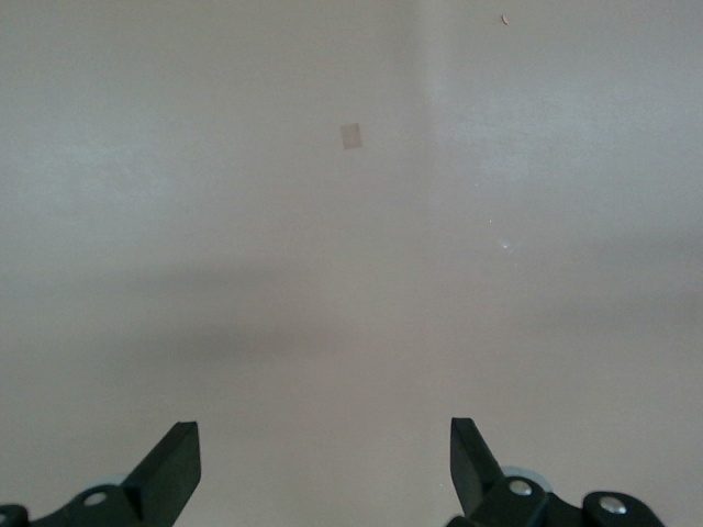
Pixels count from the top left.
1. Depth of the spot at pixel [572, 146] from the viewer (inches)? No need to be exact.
About 21 in.
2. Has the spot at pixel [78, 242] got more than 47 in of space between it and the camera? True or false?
False.
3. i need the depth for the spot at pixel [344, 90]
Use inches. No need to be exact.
About 21 in.
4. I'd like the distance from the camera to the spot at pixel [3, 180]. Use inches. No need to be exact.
About 22 in.
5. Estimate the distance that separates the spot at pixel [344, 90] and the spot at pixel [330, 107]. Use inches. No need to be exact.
About 1 in.
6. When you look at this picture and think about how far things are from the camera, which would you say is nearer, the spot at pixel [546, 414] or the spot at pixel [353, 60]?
The spot at pixel [353, 60].
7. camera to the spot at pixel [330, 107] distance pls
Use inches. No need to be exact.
About 21 in.
